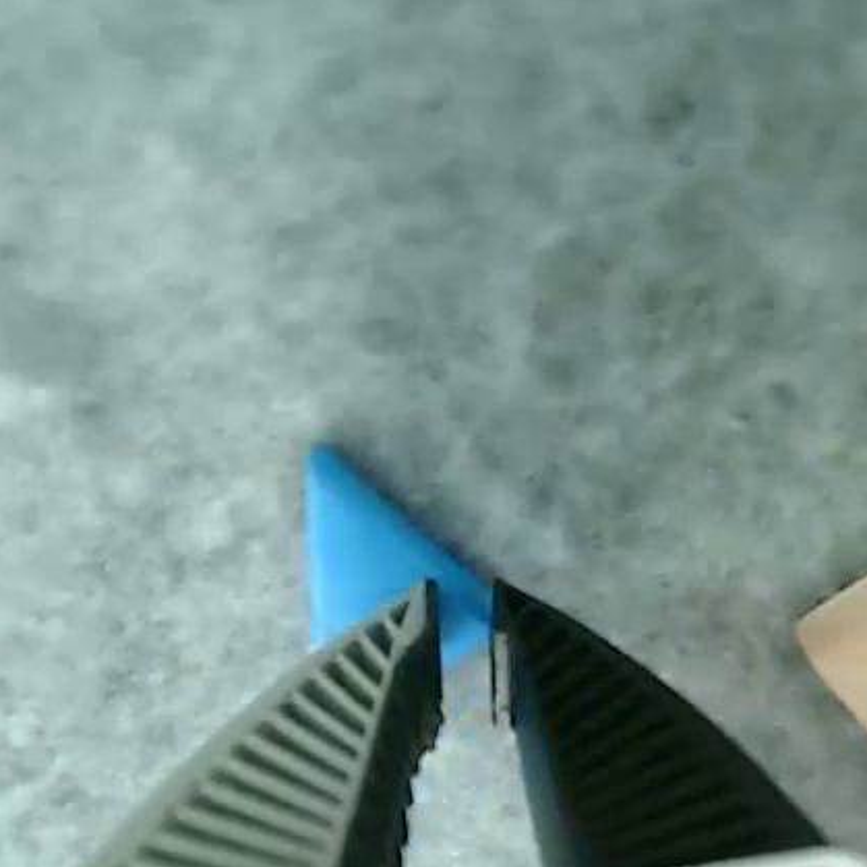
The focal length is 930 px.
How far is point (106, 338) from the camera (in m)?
0.11
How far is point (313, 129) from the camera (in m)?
0.10
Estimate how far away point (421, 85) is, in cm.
9.6
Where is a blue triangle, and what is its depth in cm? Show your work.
Location: (369, 555)
Edges: (306, 542), (475, 574)
Size in the image = √((475 - 306)² + (574 - 542)²) = 172 px
Physical size ≈ 2.2 cm
Distance = focal length · physical size / size in the image = 930 · 2.2 / 172 = 11.9 cm
